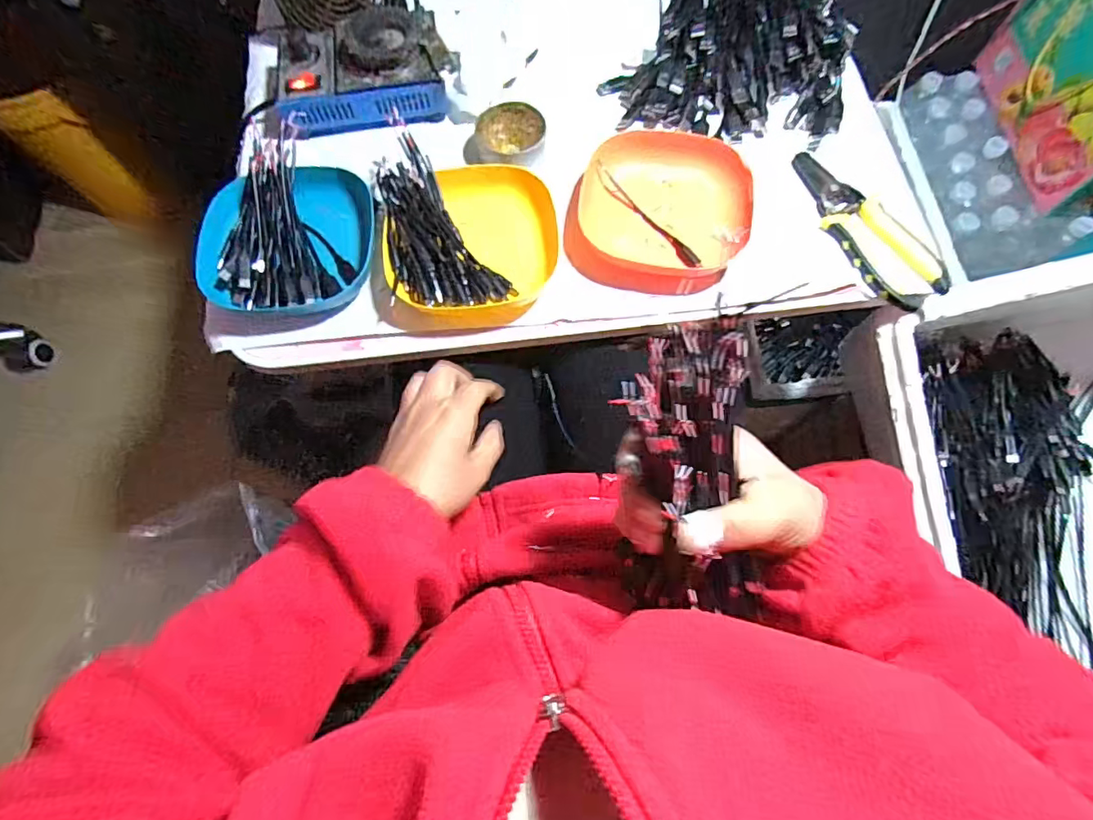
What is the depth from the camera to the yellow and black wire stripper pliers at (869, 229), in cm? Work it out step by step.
Edge pixels: (795, 154), (935, 294)
Actual size across the view ≈ 16.6 cm
Size in the image = √((935 − 795)² + (294 − 154)²) = 198 px
Focal length ≈ 540 px
Depth = focal length × actual size / size in the image = 540 × 16.6 / 198 = 45.3 cm
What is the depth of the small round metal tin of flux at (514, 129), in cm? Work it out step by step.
Edge pixels: (474, 132), (546, 132)
Actual size across the view ≈ 6.6 cm
Size in the image = 546 − 474 = 72 px
Depth = focal length × actual size / size in the image = 540 × 6.6 / 72 = 49.5 cm
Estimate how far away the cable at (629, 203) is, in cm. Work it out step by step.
Edge pixels: (599, 170), (702, 267)
Actual size across the view ≈ 12.0 cm
Size in the image = √((702 − 599)² + (267 − 170)²) = 141 px
Depth = focal length × actual size / size in the image = 540 × 12.0 / 141 = 46.0 cm
